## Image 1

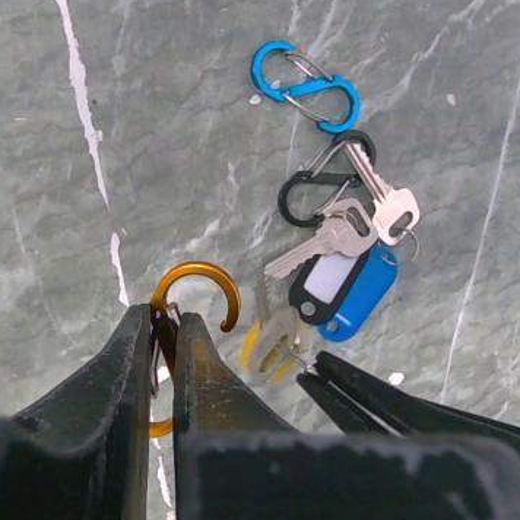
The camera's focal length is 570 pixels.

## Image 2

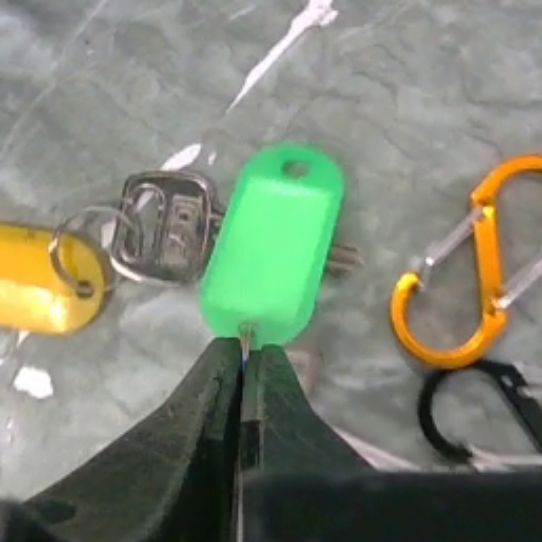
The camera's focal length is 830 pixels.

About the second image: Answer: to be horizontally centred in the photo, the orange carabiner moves left.
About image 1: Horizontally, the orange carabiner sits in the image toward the left.
